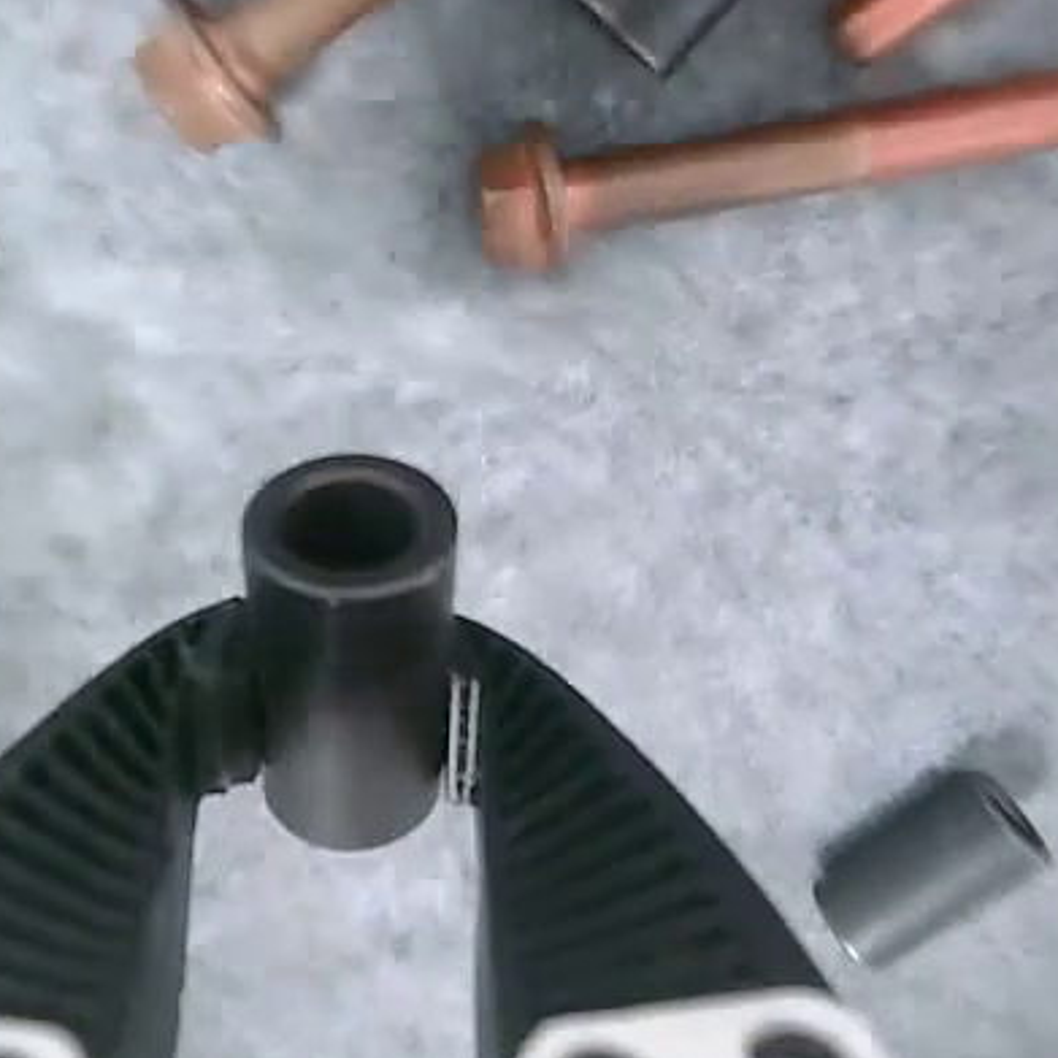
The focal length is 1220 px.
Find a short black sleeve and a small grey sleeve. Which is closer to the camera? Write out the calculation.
Short black sleeve: at (347, 610), depth ≈ 10.5 cm
Small grey sleeve: at (924, 864), depth ≈ 19.4 cm
Comparison: 10.5 < 19.4
Closer: short black sleeve
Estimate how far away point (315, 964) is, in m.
0.22
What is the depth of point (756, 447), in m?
0.17
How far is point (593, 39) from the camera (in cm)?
14.9
